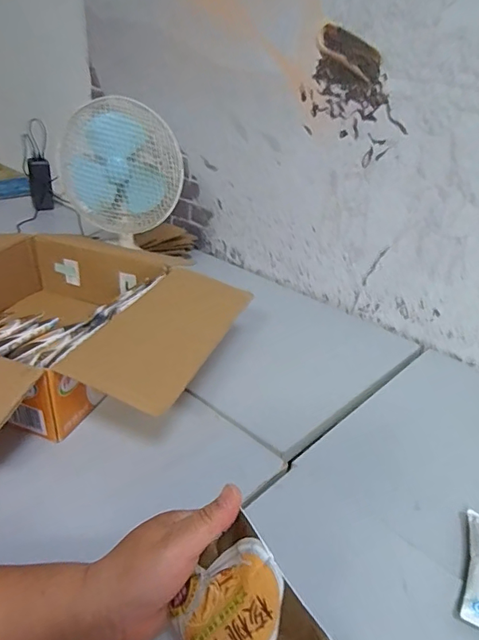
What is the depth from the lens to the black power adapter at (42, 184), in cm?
131.9
